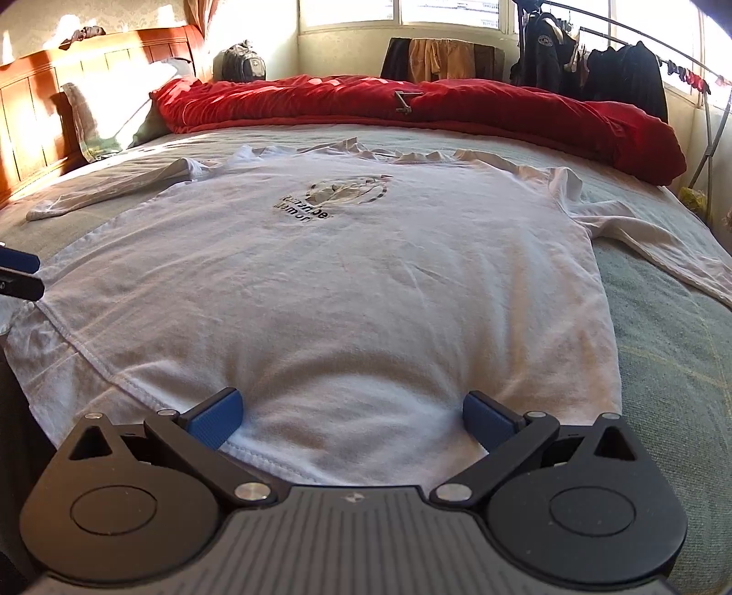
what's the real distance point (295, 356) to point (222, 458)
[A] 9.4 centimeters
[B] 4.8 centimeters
A
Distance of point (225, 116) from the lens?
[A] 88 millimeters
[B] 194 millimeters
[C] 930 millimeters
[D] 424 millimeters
C
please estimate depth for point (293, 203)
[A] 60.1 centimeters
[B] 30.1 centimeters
B
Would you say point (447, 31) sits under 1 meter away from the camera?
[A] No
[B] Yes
A
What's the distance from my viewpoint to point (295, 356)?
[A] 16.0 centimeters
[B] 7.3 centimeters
A
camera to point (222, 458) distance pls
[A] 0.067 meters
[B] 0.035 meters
A
